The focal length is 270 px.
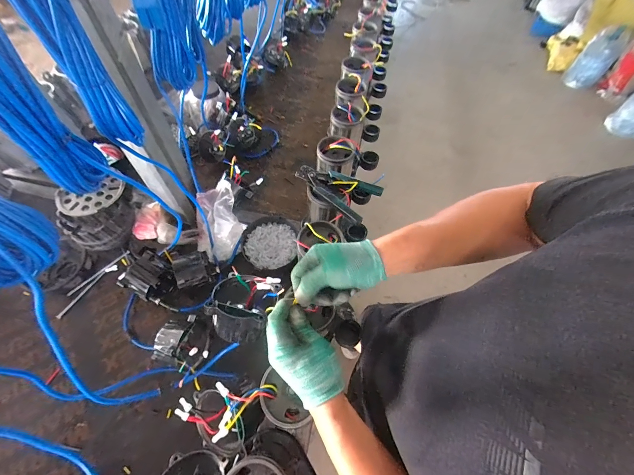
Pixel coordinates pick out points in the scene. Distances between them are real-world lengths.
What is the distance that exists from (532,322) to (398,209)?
1.550m

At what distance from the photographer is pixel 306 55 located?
1.187 metres

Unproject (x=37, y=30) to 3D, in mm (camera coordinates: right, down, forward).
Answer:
(-298, -222, 292)

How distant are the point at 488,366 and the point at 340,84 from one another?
0.774 meters

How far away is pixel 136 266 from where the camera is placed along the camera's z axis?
22.89 inches

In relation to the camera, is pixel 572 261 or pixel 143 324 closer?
pixel 572 261

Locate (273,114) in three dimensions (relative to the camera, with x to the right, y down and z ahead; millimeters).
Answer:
(-157, -446, 993)

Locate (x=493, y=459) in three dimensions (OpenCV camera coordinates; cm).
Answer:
(12.8, 16.2, 19.9)

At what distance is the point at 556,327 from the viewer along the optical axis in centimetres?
20.0

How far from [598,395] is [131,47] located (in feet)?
2.212

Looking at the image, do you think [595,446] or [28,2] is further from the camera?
[28,2]

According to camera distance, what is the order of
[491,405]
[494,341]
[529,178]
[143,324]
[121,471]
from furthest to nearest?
[529,178]
[143,324]
[121,471]
[494,341]
[491,405]

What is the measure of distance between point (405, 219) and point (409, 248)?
1409 millimetres

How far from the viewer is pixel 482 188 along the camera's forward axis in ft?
7.445

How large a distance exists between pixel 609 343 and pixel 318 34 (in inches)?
59.67

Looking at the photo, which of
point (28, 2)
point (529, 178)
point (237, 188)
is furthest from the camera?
point (529, 178)

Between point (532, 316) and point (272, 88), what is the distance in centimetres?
109.8

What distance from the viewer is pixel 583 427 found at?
0.163 meters

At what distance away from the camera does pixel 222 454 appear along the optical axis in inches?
15.80

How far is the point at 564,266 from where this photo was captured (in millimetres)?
224

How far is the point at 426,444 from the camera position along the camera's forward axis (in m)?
0.271

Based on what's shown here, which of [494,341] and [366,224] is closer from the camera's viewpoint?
[494,341]

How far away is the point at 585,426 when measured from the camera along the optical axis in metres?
0.163
